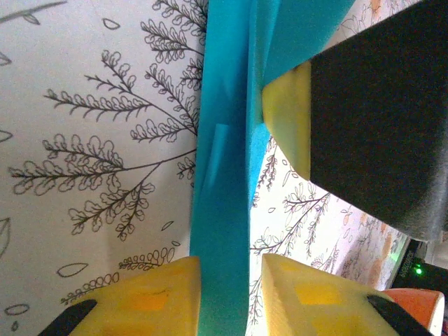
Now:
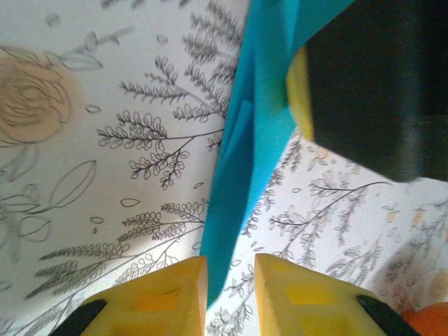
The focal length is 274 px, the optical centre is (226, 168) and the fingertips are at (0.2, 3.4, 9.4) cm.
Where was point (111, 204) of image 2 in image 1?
[42, 277]
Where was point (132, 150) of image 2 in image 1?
[72, 193]
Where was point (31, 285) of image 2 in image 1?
out of view
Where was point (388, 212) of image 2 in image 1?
[344, 215]
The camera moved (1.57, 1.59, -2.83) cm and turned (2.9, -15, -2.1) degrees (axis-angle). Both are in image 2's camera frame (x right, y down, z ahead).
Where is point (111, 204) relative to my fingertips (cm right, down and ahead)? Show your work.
Same point in image 1: (42, 277)
Lens distortion: small
With the camera's turn undone = (42, 277) rotated by (-2.9, 15, 2.1) degrees = (126, 274)
Parallax in y = 274 − 204 = 70 px
Pixels from centre = 274 − 168 = 106 px
Depth = (focal length × move down − pixels from centre × move ahead) / parallax = (274 × 1.59 − 106 × (-2.83)) / 70 = (435.66 − (-299.98)) / 70 = 735.64 / 70 = 10.5 cm
Right of the camera = (x − centre x) × depth / focal length = (111 − 226) × 10.5 / 274 = -4.4 cm
Down from the camera = (y − centre y) × depth / focal length = (204 − 168) × 10.5 / 274 = 1.4 cm
From the fingertips = (right, down, depth) − fingertips = (-4.4, 1.4, 10.5) − (0.2, 3.4, 9.4) = (-4.6, -2.0, 1.1) cm
If I closed now, would that point be between the fingertips? no
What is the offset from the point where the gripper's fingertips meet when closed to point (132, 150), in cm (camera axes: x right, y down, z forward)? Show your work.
Same point in image 1: (72, 193)
Lens distortion: small
With the camera's turn undone = (72, 193) rotated by (-2.9, 15, 2.1) degrees = (155, 200)
Parallax in y = 200 − 150 = 50 px
Pixels from centre = 200 − 168 = 32 px
Depth = (focal length × move down − pixels from centre × move ahead) / parallax = (274 × 1.59 − 32 × (-2.83)) / 50 = (435.66 − (-90.56)) / 50 = 526.22 / 50 = 10.5 cm
Right of the camera = (x − centre x) × depth / focal length = (132 − 226) × 10.5 / 274 = -3.6 cm
Down from the camera = (y − centre y) × depth / focal length = (150 − 168) × 10.5 / 274 = -0.7 cm
From the fingertips = (right, down, depth) − fingertips = (-3.6, -0.7, 10.5) − (0.2, 3.4, 9.4) = (-3.8, -4.1, 1.1) cm
If I closed now, would that point be between the fingertips? no
